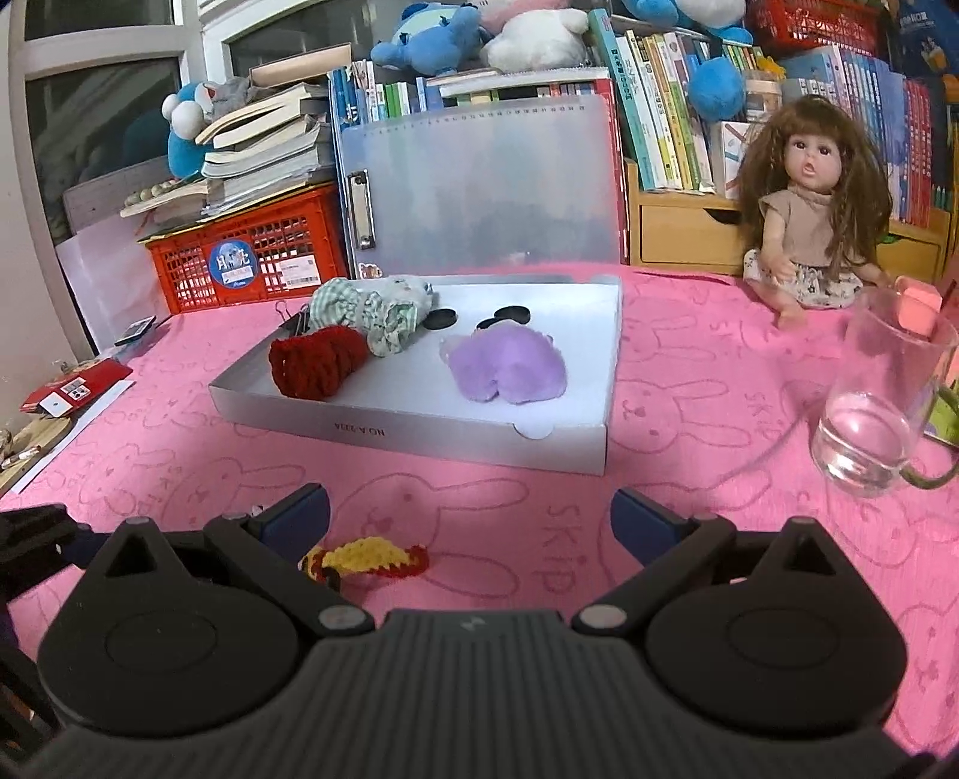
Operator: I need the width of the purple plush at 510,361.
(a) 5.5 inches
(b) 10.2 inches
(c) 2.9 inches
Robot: c
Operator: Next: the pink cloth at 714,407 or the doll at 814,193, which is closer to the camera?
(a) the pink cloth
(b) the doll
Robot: a
